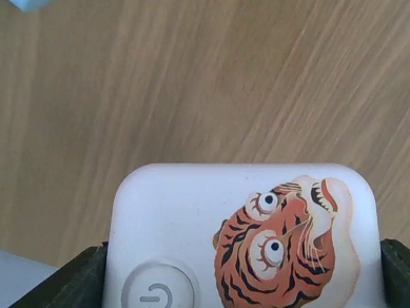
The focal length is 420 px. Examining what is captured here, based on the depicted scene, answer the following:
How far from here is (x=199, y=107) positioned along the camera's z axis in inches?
7.39

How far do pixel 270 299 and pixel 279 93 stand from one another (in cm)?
11.4

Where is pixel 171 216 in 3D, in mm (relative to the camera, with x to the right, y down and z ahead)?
(-7, 13, 86)

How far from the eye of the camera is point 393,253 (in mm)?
80

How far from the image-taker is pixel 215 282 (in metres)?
0.082

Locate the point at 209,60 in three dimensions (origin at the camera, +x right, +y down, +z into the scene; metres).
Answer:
(0.002, -0.040, 0.174)

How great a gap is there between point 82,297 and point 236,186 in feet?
0.114

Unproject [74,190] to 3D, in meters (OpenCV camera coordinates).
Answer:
(-0.068, 0.019, 0.226)

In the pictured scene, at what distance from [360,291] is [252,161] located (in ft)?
0.404

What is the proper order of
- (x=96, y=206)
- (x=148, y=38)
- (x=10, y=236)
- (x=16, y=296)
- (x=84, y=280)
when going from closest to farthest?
(x=84, y=280), (x=148, y=38), (x=96, y=206), (x=10, y=236), (x=16, y=296)

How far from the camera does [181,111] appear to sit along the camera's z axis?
0.190m

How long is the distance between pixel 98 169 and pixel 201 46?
8.6cm

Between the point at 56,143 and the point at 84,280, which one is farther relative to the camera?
the point at 56,143

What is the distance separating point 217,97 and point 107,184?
0.255ft

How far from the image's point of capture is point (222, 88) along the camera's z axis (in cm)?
18.1

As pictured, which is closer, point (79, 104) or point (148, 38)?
point (148, 38)

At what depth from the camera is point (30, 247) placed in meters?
0.255

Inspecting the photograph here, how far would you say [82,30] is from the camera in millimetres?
174

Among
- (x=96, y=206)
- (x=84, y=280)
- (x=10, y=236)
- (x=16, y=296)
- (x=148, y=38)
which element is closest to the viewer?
(x=84, y=280)

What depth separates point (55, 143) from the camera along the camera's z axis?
21.0cm

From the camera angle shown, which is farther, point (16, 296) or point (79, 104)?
point (16, 296)

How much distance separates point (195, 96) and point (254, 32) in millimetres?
40

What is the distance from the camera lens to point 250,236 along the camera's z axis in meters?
0.082
